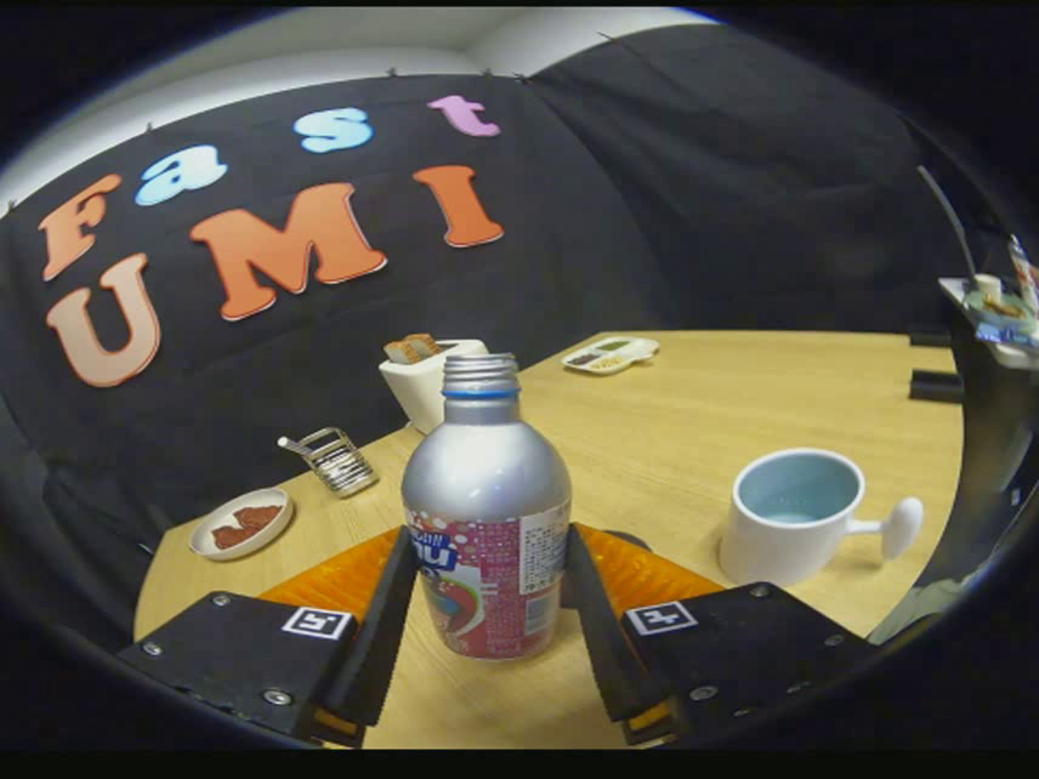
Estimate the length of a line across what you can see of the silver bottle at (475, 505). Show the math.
Actual span ≈ 5.4 cm
Edges: (404, 505), (569, 505)
Span in pixels = 569 - 404 = 165 px
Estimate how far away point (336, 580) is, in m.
0.10
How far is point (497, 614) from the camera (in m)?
0.12
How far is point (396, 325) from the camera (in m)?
0.75
